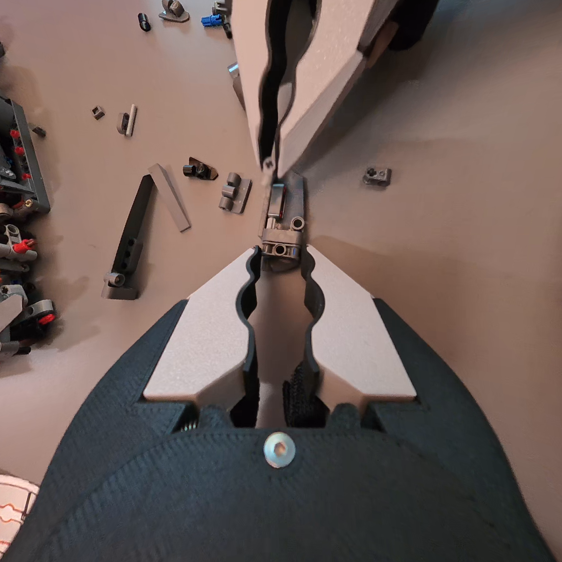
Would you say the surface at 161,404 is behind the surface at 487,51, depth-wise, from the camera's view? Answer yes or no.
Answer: No.
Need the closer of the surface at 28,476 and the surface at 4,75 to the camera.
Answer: The surface at 28,476.
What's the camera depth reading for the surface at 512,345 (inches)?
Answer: About 5.2 in.
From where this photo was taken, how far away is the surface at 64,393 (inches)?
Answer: About 6.7 in.
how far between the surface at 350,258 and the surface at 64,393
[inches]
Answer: About 8.1 in.
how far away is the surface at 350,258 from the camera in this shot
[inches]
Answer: About 5.9 in.
